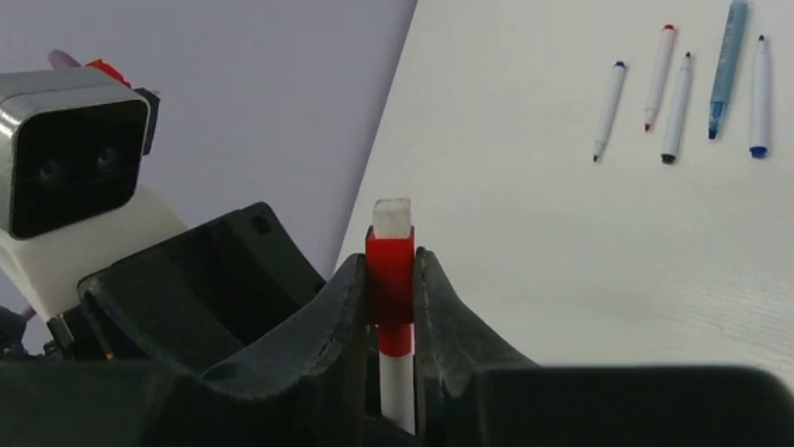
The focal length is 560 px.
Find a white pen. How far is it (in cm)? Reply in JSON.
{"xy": [683, 85], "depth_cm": 40.3}
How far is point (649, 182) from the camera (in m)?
0.41
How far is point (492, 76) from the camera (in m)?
0.61
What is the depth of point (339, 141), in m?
0.80
